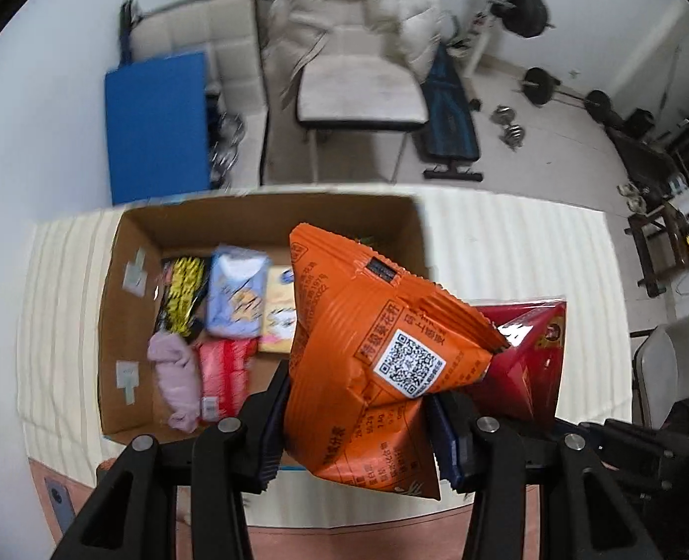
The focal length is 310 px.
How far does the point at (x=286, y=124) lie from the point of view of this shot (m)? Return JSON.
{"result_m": 1.262}

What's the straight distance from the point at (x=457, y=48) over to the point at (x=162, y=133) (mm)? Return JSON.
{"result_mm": 1803}

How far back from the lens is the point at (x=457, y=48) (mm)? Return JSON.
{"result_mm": 1418}

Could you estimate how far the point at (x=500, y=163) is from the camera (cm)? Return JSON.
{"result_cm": 133.7}

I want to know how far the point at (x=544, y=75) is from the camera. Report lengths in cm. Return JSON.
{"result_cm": 132.5}

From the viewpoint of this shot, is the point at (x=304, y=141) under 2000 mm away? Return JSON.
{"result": true}

